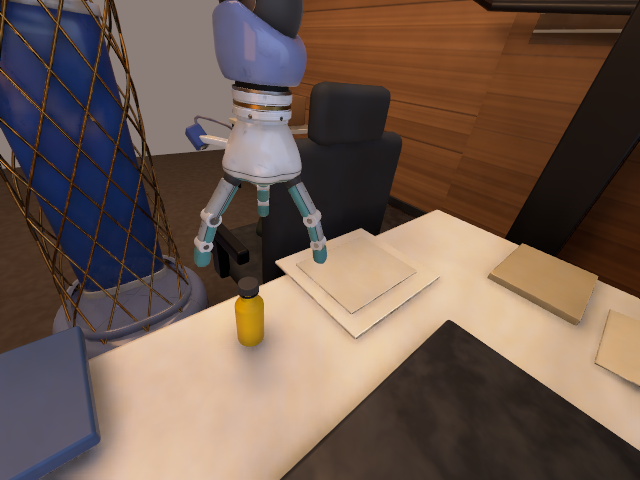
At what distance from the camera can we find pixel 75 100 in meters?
0.794

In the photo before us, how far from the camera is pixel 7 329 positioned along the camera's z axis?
1.199 metres

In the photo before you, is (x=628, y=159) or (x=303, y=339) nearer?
(x=303, y=339)

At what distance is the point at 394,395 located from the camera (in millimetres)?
371

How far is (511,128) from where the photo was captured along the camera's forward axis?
1.638 m

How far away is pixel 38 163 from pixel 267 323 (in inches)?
37.42

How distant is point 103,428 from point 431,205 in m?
2.258

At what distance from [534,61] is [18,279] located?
3053 millimetres

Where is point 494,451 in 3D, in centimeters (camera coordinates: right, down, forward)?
(21.3, 25.8, 32.7)

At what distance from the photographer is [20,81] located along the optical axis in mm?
739

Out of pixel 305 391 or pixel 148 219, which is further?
pixel 148 219

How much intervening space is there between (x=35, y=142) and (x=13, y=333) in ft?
3.158

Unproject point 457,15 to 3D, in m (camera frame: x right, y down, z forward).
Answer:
(0.867, -1.416, 1.691)

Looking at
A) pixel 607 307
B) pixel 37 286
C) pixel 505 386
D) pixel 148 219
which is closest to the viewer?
pixel 505 386

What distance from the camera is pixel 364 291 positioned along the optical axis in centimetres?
55.9

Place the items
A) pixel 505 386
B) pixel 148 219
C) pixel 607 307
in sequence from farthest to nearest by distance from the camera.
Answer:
pixel 148 219, pixel 607 307, pixel 505 386

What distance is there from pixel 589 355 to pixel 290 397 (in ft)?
1.814

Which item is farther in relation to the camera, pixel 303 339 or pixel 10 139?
pixel 10 139

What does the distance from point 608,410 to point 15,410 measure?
2.599 ft

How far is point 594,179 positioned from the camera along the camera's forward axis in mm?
849

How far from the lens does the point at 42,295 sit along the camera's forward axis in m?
1.374

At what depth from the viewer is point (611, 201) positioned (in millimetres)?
1406

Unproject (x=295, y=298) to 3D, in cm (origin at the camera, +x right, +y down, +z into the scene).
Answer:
(-4.9, 11.8, 54.0)
